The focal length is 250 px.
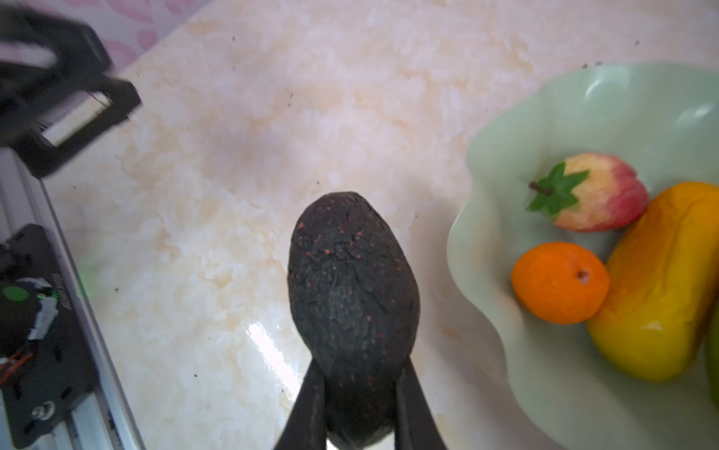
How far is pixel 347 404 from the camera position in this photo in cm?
7.2

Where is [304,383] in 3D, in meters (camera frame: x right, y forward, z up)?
(-0.015, 0.071, -0.042)

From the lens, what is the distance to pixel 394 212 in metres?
0.22

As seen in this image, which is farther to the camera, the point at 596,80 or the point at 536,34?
the point at 536,34

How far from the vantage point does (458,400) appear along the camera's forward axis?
175 mm

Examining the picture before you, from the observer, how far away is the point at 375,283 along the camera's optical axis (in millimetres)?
81

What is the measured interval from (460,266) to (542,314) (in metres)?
0.07

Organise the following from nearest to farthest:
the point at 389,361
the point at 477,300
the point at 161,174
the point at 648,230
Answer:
1. the point at 389,361
2. the point at 477,300
3. the point at 648,230
4. the point at 161,174

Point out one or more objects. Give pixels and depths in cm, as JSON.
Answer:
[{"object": "dark blackish avocado-like fruit", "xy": [352, 280], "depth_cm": 7.9}, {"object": "red strawberry", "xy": [596, 195], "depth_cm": 15.5}, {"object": "fruit bowl", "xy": [583, 98], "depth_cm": 17.2}, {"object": "orange ball", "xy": [560, 282], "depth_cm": 15.0}]

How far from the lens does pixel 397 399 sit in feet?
0.23

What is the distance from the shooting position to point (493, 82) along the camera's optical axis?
249 mm

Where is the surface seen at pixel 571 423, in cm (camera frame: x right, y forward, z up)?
(10.1, 11.8, -8.7)

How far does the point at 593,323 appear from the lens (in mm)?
158

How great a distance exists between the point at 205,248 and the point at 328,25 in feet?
0.93

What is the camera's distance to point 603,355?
16.2 centimetres

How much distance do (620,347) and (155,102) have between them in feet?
1.59

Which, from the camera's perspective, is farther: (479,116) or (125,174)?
(125,174)

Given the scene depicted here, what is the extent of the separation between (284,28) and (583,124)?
335 millimetres
